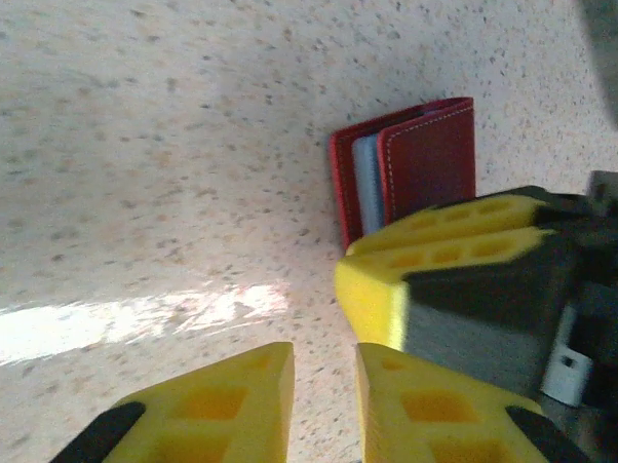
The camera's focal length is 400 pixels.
Q: The credit card at (367, 184): offset from the fingertips, in the hand frame? Use cm.
A: Relative to the jaws and in their own frame, the credit card at (367, 184) is 1.7 cm right, 0.9 cm up and 8.7 cm forward.
